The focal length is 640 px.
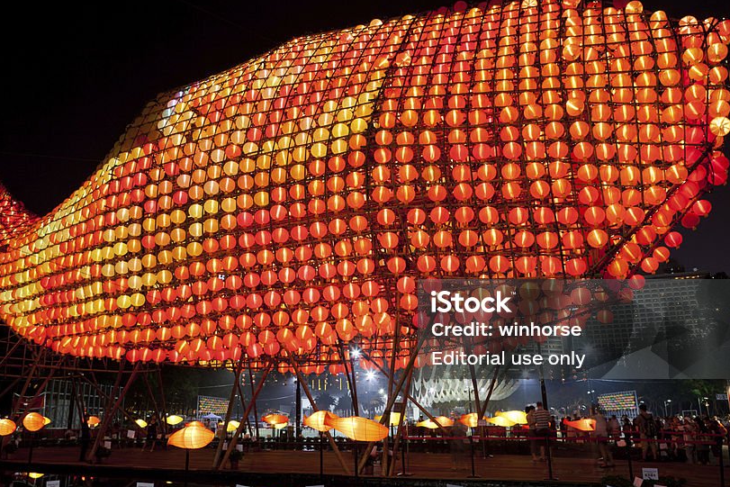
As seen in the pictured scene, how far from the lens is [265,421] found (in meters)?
34.6

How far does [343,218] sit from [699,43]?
31.7ft

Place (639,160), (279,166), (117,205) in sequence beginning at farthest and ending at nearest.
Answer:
(117,205) → (279,166) → (639,160)

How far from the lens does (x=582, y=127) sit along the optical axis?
15525 mm

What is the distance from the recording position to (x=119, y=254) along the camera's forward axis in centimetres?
2124

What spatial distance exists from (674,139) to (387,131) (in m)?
6.78

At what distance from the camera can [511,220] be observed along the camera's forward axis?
1563 centimetres

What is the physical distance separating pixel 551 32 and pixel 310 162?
23.9 ft

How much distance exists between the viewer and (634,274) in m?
17.0

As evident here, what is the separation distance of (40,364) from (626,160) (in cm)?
2530

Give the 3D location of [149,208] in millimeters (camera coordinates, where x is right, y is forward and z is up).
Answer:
(-7116, 20877, 1160)

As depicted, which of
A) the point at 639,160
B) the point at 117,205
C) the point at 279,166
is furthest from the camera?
the point at 117,205

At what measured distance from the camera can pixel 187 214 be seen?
2026 centimetres

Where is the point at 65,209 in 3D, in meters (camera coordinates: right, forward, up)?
(-11.87, 24.81, 1.35)

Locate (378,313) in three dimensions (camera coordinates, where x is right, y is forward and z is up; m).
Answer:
(0.36, 17.69, -1.91)

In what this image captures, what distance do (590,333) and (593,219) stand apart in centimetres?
282

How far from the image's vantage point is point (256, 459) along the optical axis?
23.4 meters

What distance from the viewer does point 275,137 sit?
61.7 feet

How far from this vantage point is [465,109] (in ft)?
53.5

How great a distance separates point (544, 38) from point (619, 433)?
10560 millimetres

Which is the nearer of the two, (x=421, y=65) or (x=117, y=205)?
(x=421, y=65)

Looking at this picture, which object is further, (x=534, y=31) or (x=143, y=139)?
(x=143, y=139)

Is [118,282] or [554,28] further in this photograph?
[118,282]
